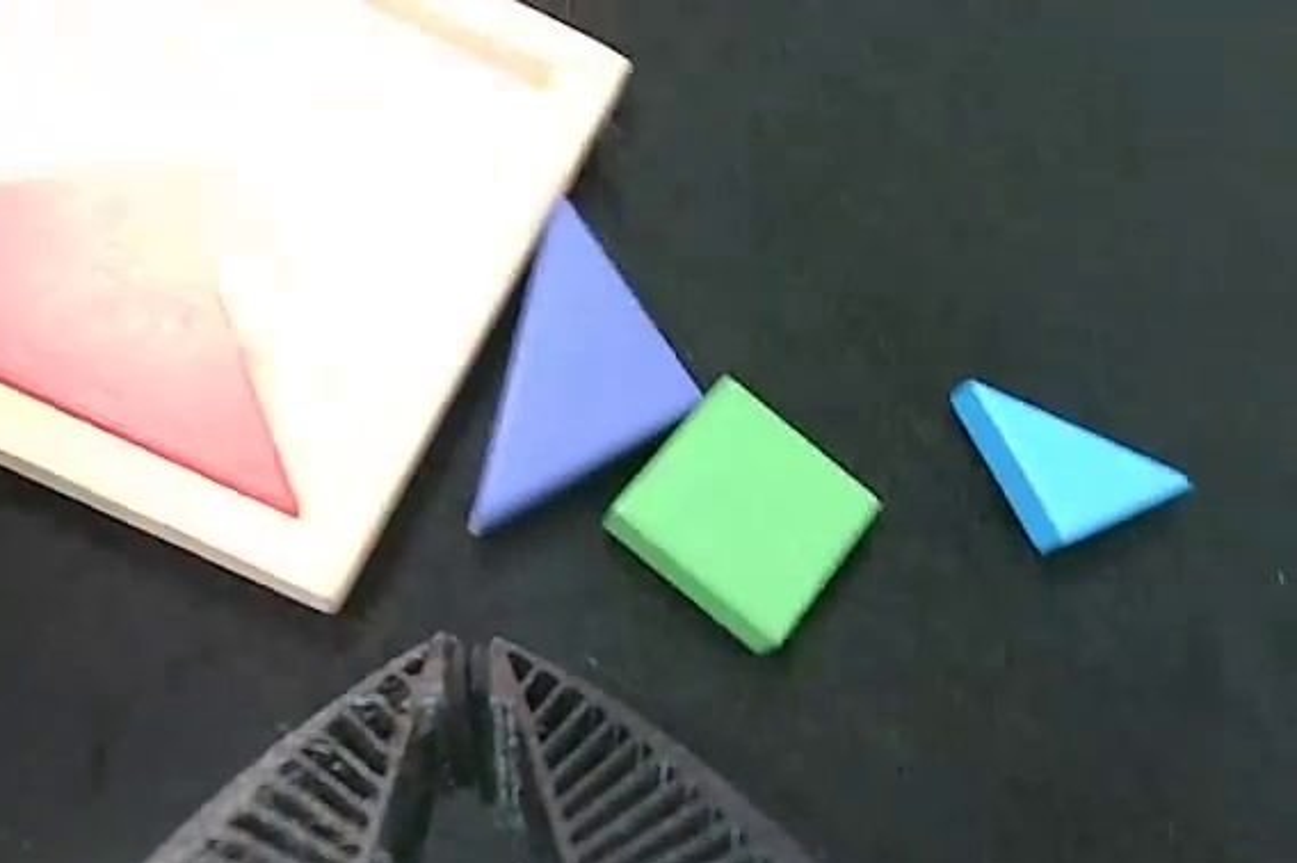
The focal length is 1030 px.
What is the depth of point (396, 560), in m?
0.17
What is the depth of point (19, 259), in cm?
17.0
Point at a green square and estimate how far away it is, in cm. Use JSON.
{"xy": [745, 510], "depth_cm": 17.5}
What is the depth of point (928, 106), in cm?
22.4
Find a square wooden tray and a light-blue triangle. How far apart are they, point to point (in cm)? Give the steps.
Square wooden tray: at (453, 275), depth ≈ 18.4 cm
Light-blue triangle: at (1067, 471), depth ≈ 19.4 cm
Gap in the image plane ≈ 11.8 cm
Depth gap = 19.4 - 18.4 = 1.0 cm
Distance = √(gap in the image plane² + depth gap²) = √(11.8² + 1.0²) = 11.8 cm
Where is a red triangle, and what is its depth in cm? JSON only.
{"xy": [65, 309], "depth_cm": 16.8}
